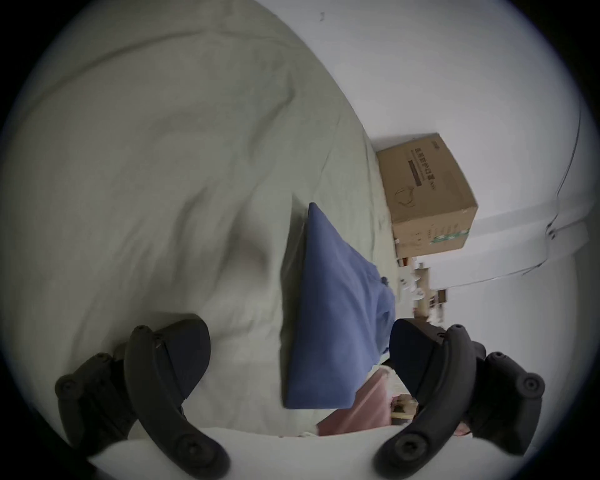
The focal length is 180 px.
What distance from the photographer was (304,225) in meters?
0.167

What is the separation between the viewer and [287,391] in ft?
0.362

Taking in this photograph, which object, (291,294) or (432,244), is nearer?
(291,294)

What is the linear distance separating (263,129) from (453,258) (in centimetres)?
326.4

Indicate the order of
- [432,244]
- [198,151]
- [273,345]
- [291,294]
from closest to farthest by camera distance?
[198,151], [273,345], [291,294], [432,244]

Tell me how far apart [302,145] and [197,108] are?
0.132 metres

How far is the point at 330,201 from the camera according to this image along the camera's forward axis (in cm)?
22.6

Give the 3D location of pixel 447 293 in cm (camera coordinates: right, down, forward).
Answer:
(244.8, 87.7, 220.5)

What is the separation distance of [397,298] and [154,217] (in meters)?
0.804

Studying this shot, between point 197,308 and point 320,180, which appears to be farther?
point 320,180

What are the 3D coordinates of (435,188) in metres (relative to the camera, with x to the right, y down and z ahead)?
(0.710, -0.276, 0.730)

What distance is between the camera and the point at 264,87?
6.06 inches

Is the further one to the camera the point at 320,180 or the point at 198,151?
the point at 320,180

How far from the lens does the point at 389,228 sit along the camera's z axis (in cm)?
71.9

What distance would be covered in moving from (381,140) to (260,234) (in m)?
1.230

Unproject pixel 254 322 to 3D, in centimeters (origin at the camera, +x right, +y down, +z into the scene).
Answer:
(-2.9, 5.2, 10.4)

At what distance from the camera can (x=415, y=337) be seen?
6.3 cm

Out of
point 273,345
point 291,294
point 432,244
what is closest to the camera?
point 273,345

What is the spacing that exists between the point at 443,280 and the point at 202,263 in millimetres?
3270

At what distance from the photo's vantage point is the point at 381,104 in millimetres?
751

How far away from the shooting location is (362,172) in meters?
0.458

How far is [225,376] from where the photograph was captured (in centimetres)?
7.7

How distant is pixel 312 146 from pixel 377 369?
0.526 metres
